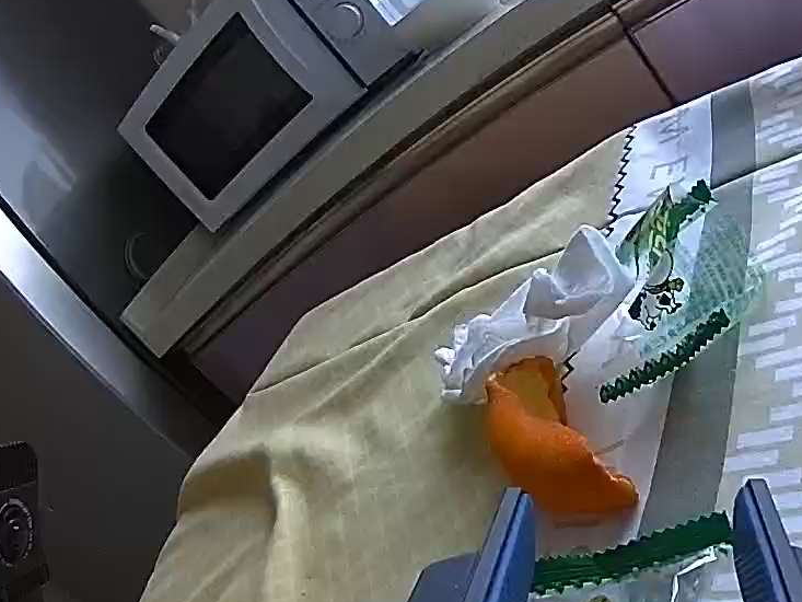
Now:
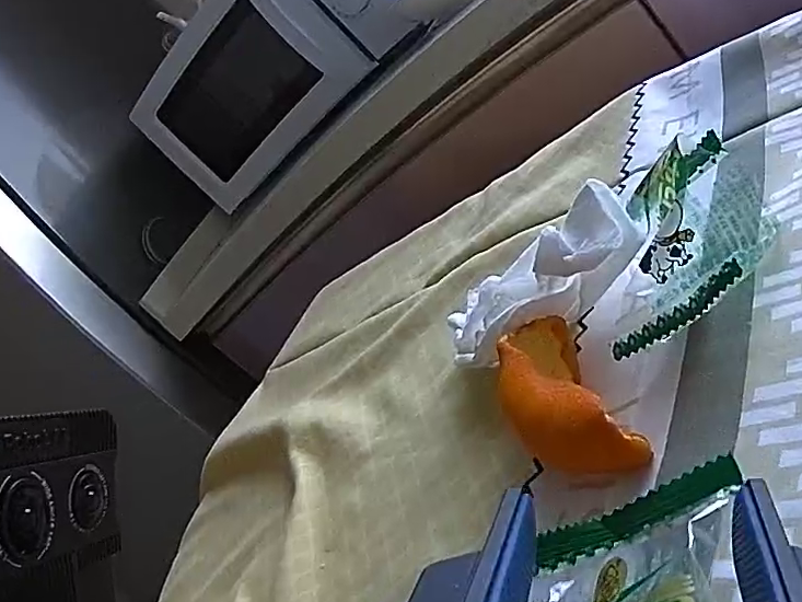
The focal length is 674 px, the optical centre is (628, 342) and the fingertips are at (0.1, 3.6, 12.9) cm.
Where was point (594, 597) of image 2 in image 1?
out of view
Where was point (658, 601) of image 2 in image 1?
out of view
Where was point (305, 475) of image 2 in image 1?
[287, 502]
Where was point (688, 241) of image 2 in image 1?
[677, 290]
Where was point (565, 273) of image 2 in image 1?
[555, 316]
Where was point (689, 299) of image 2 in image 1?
[677, 346]
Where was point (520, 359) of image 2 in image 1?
[508, 398]
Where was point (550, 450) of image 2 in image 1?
[537, 488]
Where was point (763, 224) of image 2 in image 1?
[749, 274]
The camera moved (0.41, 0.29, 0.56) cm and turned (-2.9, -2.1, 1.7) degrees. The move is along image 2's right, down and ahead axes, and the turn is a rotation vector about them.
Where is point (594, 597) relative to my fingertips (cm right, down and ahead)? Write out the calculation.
Match in image 1: out of view, so can't triangulate
Depth by eye ≈ 13.3 cm
Right of the camera ≈ -0.7 cm
Down from the camera ≈ 5.3 cm
Offset = (right, down, depth) - fingertips = (-0.7, 5.3, 13.3) - (0.1, 3.6, 12.9) = (-0.8, 1.7, 0.4) cm
Between the fingers? maybe
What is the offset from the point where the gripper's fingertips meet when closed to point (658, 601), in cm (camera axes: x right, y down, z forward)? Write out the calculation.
Match in image 1: out of view, so can't triangulate
Depth by eye ≈ 11.9 cm
Right of the camera ≈ 0.6 cm
Down from the camera ≈ 4.8 cm
Offset = (right, down, depth) - fingertips = (0.6, 4.8, 11.9) - (0.1, 3.6, 12.9) = (0.5, 1.2, -1.0) cm
Between the fingers? yes
